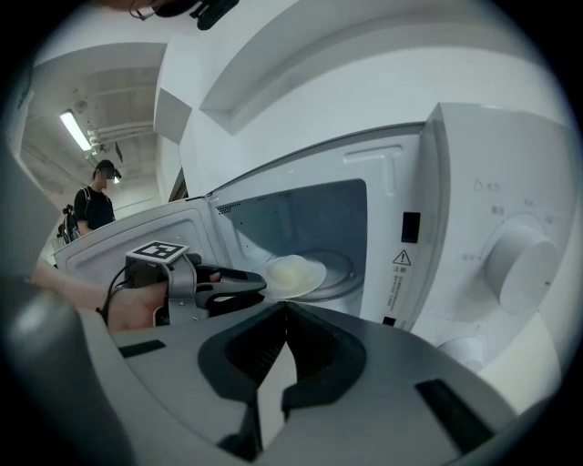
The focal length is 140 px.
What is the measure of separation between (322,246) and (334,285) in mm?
194

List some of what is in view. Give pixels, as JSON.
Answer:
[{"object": "round knob", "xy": [519, 259]}, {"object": "person", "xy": [96, 204]}]

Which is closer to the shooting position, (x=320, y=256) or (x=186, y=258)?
(x=186, y=258)

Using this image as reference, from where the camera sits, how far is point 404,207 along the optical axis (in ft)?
0.243

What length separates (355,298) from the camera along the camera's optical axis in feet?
0.616

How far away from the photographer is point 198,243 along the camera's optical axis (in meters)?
0.250

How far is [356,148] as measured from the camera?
0.263 feet

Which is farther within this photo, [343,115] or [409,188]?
[343,115]

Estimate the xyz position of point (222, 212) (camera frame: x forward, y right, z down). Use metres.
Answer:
(0.275, -0.145, -0.043)

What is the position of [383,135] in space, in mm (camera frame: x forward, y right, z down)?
(66, 58, -61)

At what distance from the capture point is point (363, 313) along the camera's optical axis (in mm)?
123

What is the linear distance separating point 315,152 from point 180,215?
0.852ft

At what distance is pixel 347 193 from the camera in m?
0.330

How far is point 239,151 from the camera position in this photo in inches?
22.78

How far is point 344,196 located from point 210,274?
1.107 ft

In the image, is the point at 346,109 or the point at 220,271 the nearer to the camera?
the point at 220,271

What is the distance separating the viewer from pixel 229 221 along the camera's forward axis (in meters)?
0.288

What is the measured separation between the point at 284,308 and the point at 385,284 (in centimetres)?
8.6
